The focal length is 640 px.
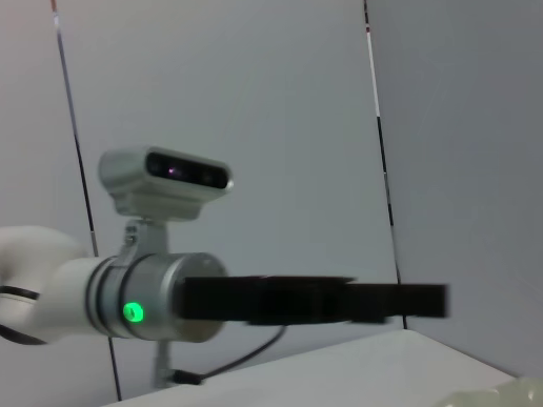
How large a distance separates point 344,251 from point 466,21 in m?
0.358

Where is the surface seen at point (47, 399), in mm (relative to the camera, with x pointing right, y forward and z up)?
(-277, 807, -243)

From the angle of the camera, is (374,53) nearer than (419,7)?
No

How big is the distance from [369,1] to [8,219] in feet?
1.779

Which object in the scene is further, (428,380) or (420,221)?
(420,221)

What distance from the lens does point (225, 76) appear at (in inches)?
32.94

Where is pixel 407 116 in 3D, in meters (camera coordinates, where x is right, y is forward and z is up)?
(0.176, 0.822, 0.113)

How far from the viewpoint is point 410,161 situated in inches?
32.79

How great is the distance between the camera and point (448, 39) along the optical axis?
0.714m

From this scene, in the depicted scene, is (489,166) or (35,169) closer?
(489,166)

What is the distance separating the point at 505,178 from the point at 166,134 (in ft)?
1.367

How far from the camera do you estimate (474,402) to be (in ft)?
1.809

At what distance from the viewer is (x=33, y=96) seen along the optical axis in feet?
2.560

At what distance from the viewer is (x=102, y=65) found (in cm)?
79.9

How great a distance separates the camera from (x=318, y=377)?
0.789 meters

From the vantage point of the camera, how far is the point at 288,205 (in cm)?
87.2

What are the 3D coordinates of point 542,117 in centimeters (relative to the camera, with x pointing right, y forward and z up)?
(25.6, 60.1, 8.2)

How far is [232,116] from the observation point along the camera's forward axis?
84.3cm

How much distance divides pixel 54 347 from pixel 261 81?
1.409ft

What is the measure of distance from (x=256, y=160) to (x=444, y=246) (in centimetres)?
26.9

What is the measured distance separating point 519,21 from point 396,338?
0.460m
